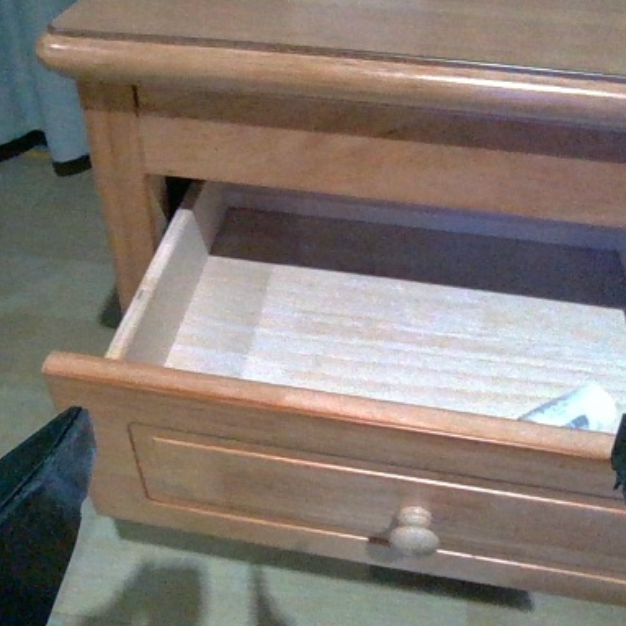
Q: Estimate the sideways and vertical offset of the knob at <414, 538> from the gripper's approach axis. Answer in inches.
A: right by 2.1, down by 7.8
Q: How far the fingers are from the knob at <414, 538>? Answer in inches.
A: 10.0
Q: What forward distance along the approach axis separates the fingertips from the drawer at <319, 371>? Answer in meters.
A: 0.301
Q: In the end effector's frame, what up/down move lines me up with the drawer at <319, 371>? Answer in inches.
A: down by 8.2
